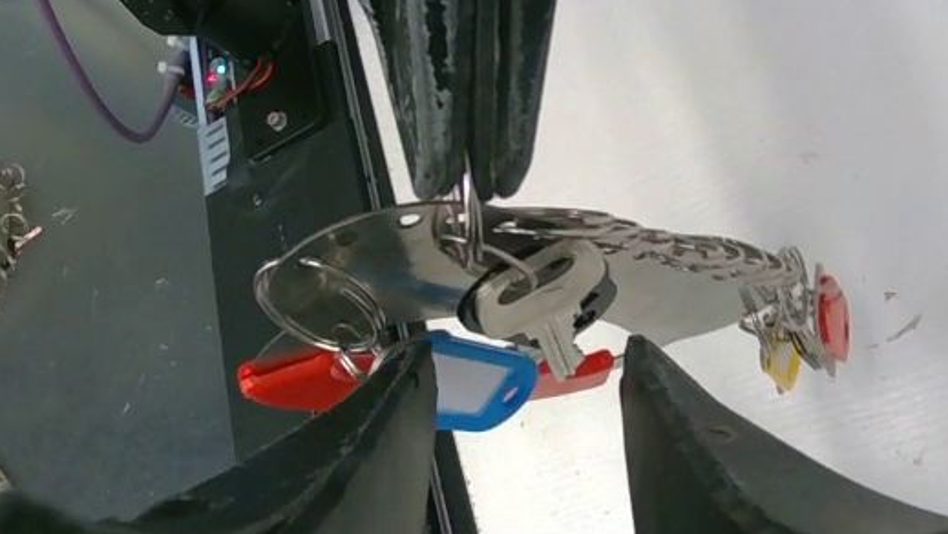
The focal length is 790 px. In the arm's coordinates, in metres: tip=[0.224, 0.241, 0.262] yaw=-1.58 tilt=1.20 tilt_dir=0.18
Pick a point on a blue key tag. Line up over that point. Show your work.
Blue key tag: pixel (486, 373)
Spot straight below the gripper: (527, 357)
Error right in the image ≈ -0.011 m
Error up in the image ≈ -0.002 m
Image right, in the arm's axes = (cos(yaw), sin(yaw)) = (cos(-1.58), sin(-1.58)) = (-0.009, -1.000)
Image up, in the arm's axes = (-sin(yaw), cos(yaw)) = (1.000, -0.009)
Move = error right × image right + error up × image up = -0.011 × (-0.009, -1.000) + (-0.002) × (1.000, -0.009) = (-0.002, 0.011) m
Goal = tip + move = (0.224, 0.241) + (-0.002, 0.011) = (0.222, 0.252) m
Length of the move = √((-0.002)² + 0.011²) = 0.011 m
Already lined up (within 0.02 m)? 0.011 < 0.02, so yes
